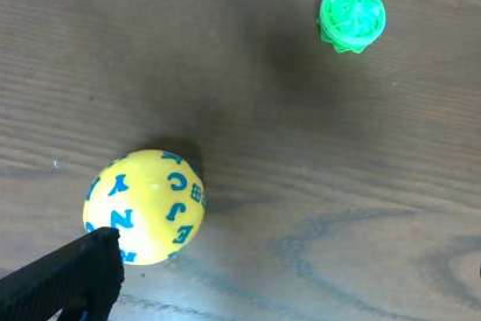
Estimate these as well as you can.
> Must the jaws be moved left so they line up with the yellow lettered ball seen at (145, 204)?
yes
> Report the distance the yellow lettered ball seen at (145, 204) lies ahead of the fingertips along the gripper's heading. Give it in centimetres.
8.4 cm
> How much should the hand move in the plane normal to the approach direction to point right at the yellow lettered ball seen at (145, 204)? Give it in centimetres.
left 7.8 cm, down 5.6 cm
